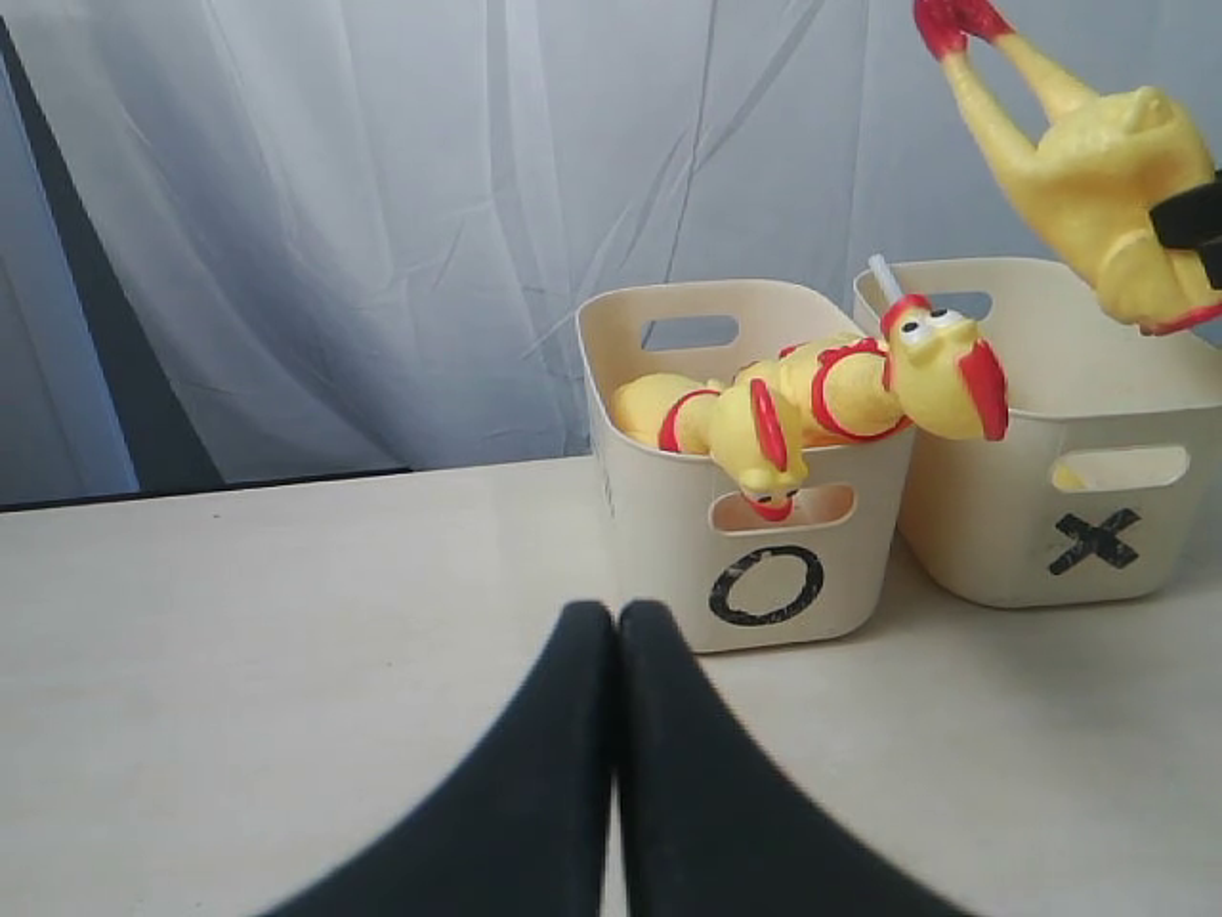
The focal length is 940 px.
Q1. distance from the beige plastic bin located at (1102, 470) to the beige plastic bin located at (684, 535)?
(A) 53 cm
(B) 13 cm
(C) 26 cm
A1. (C)

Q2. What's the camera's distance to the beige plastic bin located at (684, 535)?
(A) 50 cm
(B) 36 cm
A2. (A)

